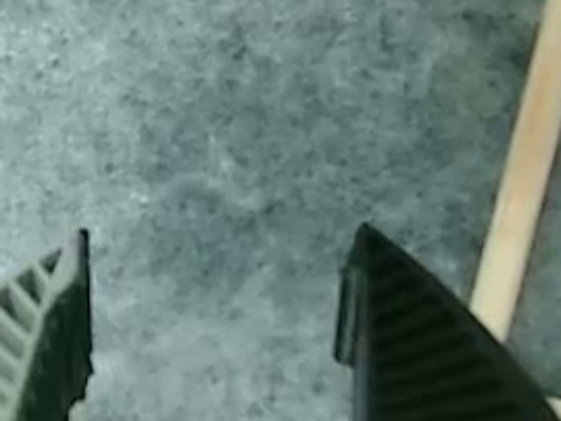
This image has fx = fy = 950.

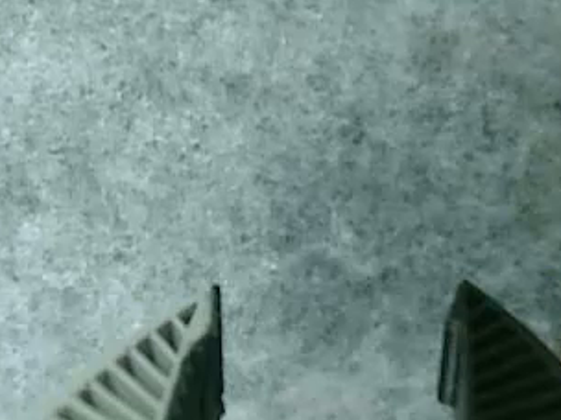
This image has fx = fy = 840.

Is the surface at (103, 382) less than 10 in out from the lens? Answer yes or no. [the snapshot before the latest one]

Yes

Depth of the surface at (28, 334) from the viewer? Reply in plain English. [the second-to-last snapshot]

From the lens, the surface at (28, 334) is about 4.0 in away.

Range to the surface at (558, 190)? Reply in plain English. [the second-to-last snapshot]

Looking through the camera, the surface at (558, 190) is about 4.9 in away.

